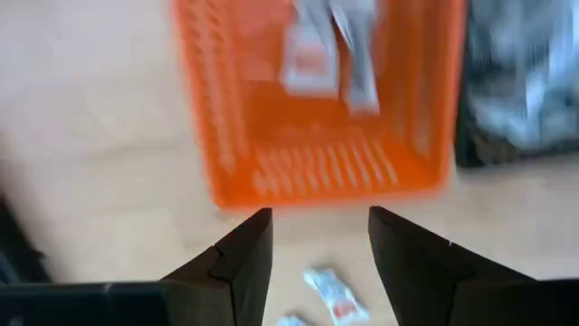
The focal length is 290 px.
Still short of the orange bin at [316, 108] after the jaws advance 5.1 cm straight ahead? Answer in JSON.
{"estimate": true}
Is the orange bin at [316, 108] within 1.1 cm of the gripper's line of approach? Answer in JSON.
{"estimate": false}
